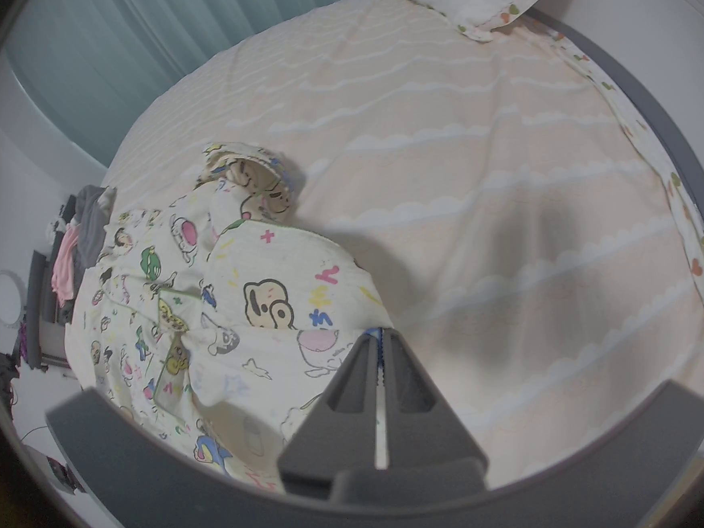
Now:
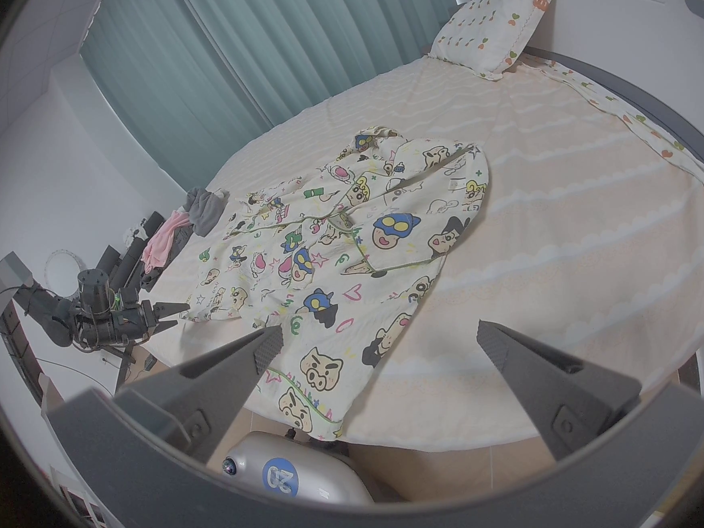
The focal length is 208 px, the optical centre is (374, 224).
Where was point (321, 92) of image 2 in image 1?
[243, 30]
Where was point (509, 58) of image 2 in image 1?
[507, 13]
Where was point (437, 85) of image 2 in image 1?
[388, 33]
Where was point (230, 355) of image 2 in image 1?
on the gripper
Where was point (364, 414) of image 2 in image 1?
out of view
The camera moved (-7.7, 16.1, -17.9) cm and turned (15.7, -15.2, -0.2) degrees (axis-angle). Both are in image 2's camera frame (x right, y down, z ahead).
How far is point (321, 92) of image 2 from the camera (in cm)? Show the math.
In image 1: (243, 30)
Lens distortion: too large to triangulate
Depth ~ 140.3 cm
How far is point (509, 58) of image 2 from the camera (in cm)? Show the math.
In image 1: (507, 13)
Lens distortion: too large to triangulate
Depth ~ 44.5 cm
